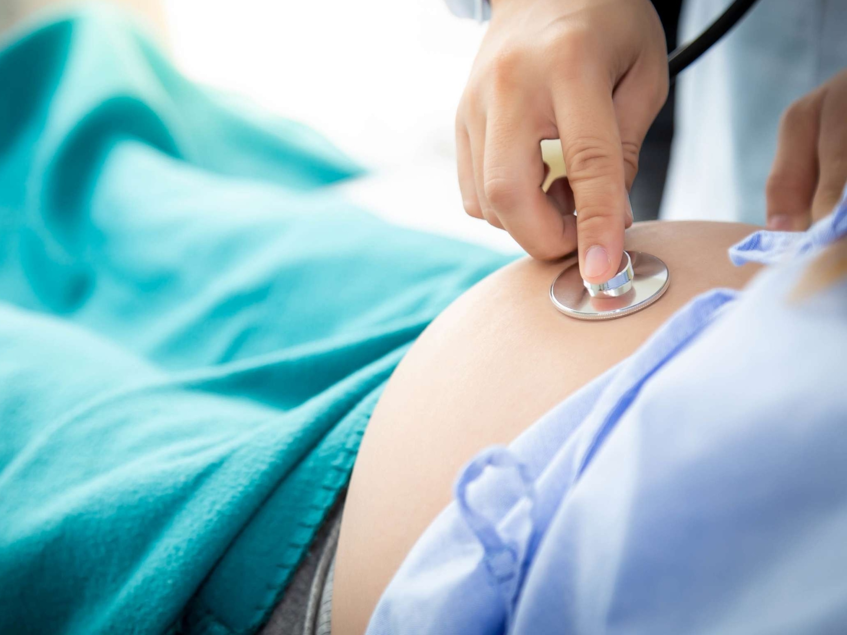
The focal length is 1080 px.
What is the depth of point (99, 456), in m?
0.472
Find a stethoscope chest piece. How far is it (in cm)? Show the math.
Position in the image: (613, 292)
Edge pixels: (552, 302), (668, 276)
Apparent span = sqrt((668 - 552)^2 + (302 - 276)^2) = 119 px
Physical span: about 4.5 cm
Depth = focal length * physical span / apparent span = 1080 * 4.5 / 119 = 40.8 cm
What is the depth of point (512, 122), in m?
0.421
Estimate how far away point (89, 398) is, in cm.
49.7
